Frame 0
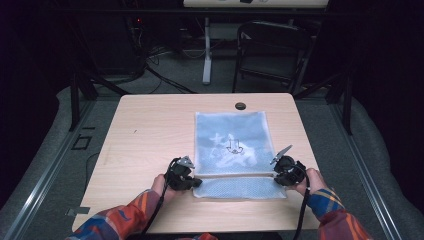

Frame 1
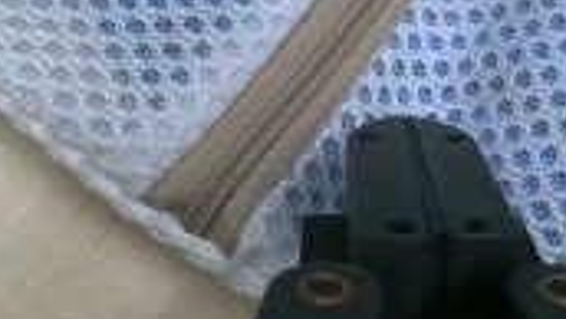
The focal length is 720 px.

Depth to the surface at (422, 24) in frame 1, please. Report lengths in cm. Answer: 11.3
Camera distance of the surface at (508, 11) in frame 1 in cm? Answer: 11.2
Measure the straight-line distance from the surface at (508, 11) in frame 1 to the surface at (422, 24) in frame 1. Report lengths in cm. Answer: 1.4
